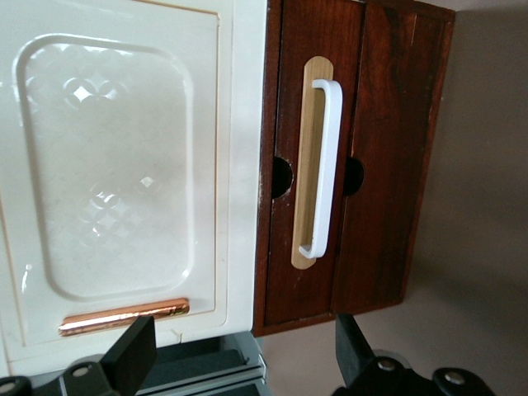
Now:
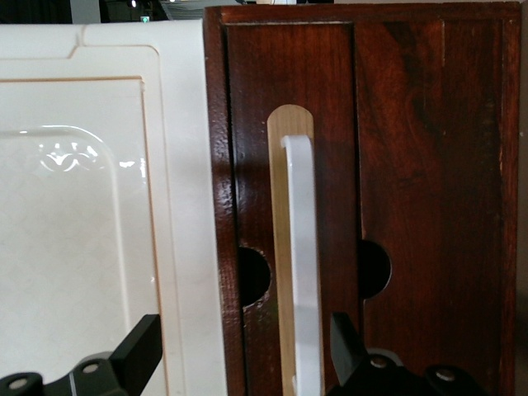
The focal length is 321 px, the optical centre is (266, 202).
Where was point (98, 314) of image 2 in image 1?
[166, 203]
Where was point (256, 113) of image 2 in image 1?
[297, 59]
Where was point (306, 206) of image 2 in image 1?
[334, 128]
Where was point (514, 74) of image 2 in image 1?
[444, 59]
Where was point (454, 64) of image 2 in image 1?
[417, 46]
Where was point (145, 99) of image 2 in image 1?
[220, 33]
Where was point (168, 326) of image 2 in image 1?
[220, 212]
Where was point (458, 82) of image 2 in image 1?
[417, 58]
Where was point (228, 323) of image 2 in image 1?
[262, 210]
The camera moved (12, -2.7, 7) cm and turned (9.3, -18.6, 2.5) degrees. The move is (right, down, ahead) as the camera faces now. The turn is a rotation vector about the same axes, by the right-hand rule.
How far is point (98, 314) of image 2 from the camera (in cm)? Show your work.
Same point in image 1: (166, 203)
Lens distortion: small
Corrected for the turn = (166, 203) rotated by (-9.3, 18.6, -2.5) degrees = (274, 257)
Shift in x = 274 - 98 = 176 px
Pixels from centre = 274 - 266 = 8 px
Depth = (focal length × move right - pixels from centre × move ahead) / shift = (321 × 12 - 8 × 7) / 176 = (3852 - 56) / 176 = 3796 / 176 = 21.6 cm
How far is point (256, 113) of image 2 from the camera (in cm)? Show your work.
Same point in image 1: (297, 59)
Lens distortion: small
Corrected for the turn = (297, 59) rotated by (-9.3, 18.6, -2.5) degrees = (399, 105)
Shift in x = 399 - 256 = 143 px
Pixels from centre = 399 - 266 = 133 px
Depth = (focal length × move right - pixels from centre × move ahead) / shift = (321 × 12 - 133 × 7) / 143 = (3852 - 931) / 143 = 2921 / 143 = 20.4 cm
